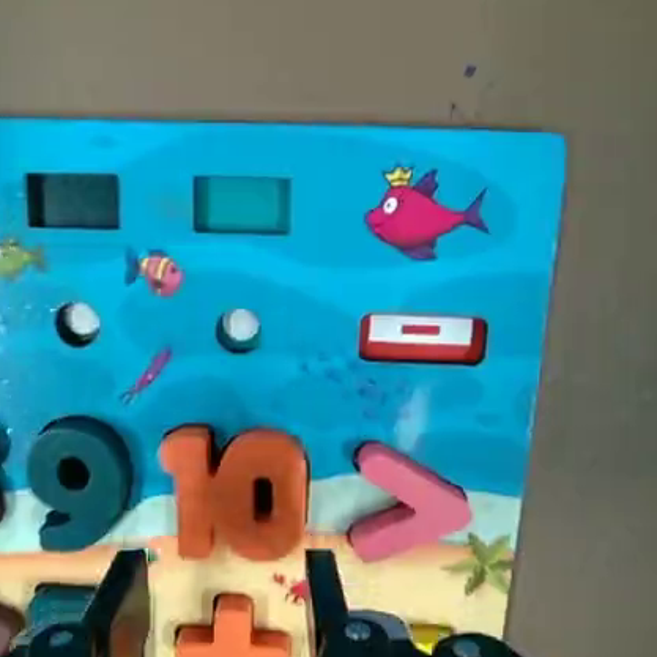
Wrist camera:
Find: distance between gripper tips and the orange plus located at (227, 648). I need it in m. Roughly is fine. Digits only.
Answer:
0.04
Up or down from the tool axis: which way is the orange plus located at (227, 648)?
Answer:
down
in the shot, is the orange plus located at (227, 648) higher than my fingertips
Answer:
no
